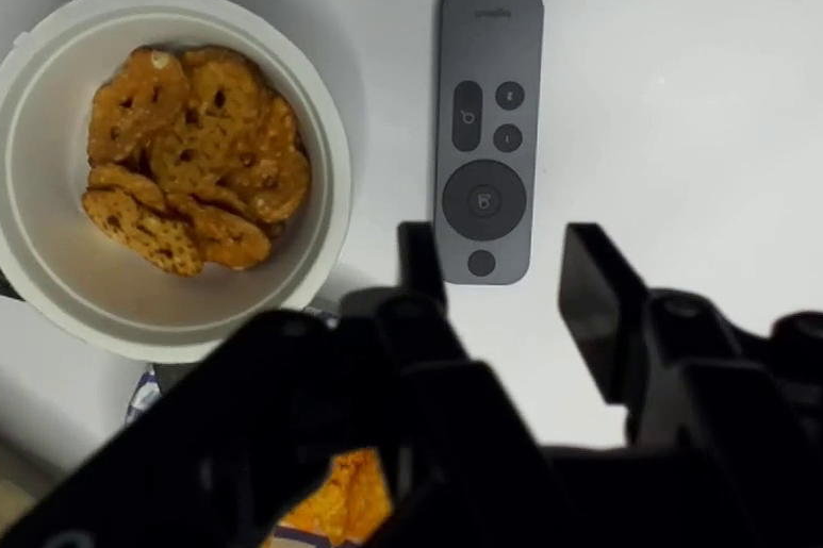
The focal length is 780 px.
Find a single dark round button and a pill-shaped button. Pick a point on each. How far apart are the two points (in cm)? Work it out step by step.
Single dark round button: at (482, 264), depth ≈ 37.5 cm
Pill-shaped button: at (466, 116), depth ≈ 36.1 cm
Gap in the image plane ≈ 7.1 cm
Depth gap = 37.5 - 36.1 = 1.4 cm
Total distance = √(gap in the image plane² + depth gap²) = √(7.1² + 1.4²) = 7.2 cm
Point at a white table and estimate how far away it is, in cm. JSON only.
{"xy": [786, 121], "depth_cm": 36.3}
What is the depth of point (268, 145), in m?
0.346
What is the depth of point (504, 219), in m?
0.371
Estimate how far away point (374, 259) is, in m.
0.381
